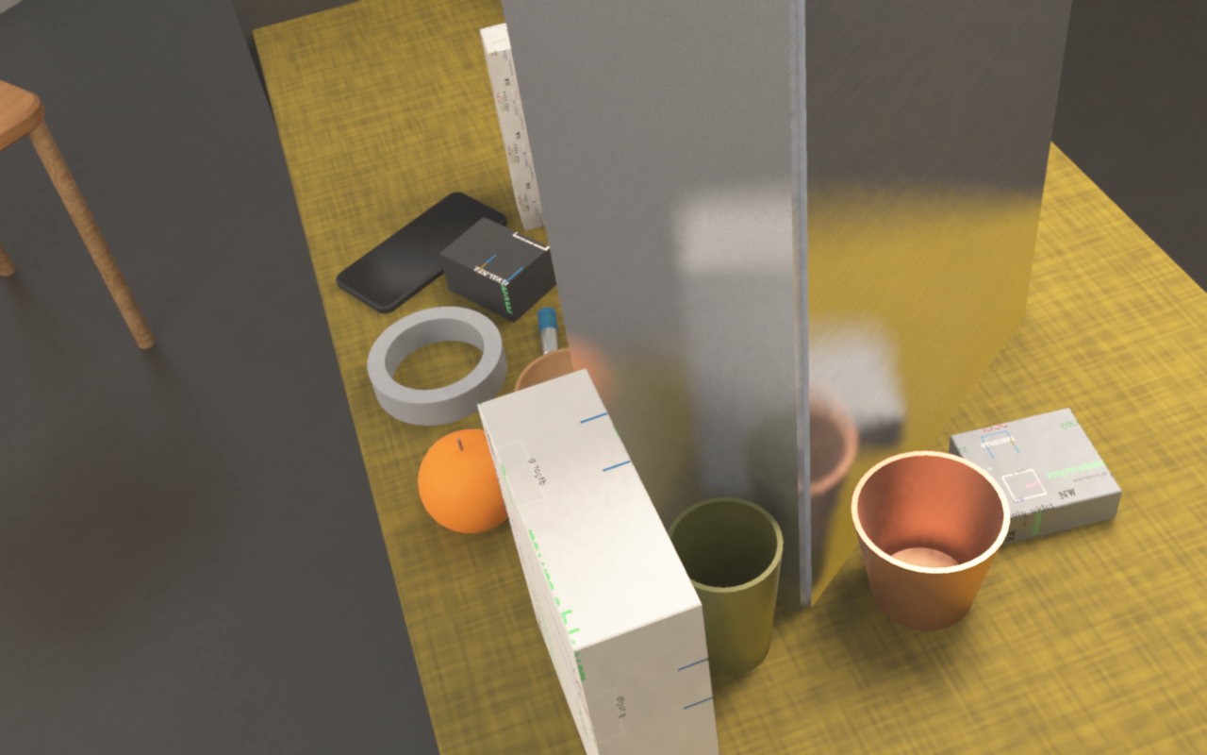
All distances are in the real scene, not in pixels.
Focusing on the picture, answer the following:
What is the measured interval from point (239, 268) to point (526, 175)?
4.255 feet

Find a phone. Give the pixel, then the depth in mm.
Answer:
(413, 254), 1095 mm

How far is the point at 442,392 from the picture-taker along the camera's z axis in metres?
0.95

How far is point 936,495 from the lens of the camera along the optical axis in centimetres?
80.7

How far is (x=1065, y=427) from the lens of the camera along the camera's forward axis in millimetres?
857

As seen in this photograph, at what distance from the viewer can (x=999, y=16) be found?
69.6 centimetres

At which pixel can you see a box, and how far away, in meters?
(1043, 473), 0.834 meters

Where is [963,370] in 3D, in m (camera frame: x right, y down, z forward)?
(0.245, -0.005, 0.893)

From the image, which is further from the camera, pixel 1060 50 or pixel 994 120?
pixel 1060 50

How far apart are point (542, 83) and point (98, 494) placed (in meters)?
1.49

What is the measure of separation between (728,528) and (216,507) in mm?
1267

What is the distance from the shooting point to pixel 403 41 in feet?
4.43

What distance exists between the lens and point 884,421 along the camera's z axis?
31.34 inches

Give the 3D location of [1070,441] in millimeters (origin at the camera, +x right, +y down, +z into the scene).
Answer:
(303, 41, 849)

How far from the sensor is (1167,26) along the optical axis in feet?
7.90

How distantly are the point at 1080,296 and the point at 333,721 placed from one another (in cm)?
104.4

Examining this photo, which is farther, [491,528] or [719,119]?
[491,528]

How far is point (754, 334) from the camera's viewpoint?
2.179 ft
